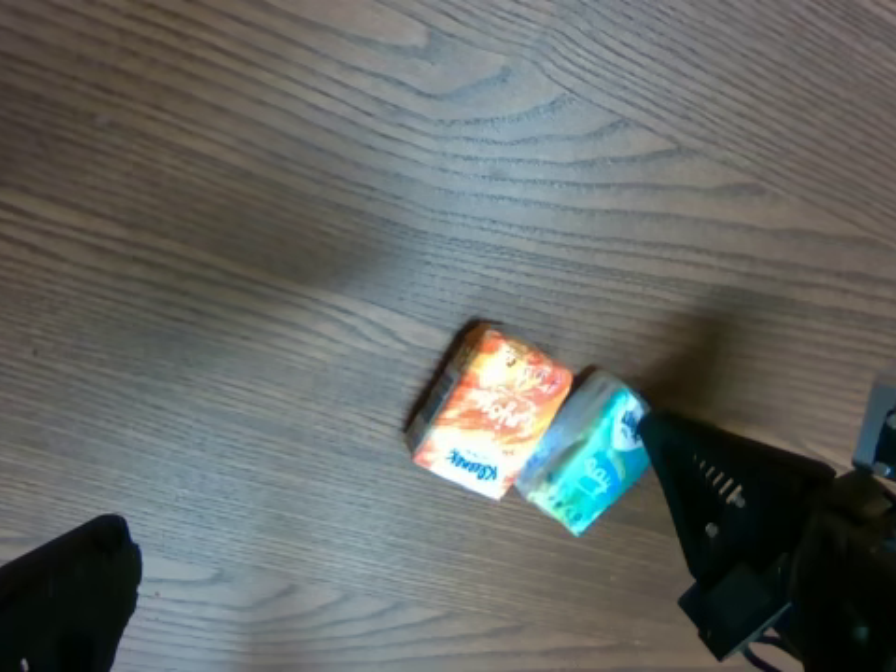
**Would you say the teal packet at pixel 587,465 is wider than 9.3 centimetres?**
no

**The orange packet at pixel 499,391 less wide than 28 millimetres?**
no

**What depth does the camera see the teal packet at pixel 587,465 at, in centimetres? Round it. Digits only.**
30

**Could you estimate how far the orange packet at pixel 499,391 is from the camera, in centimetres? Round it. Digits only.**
28

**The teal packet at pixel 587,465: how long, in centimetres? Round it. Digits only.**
7

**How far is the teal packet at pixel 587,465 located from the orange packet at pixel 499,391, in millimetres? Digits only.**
63

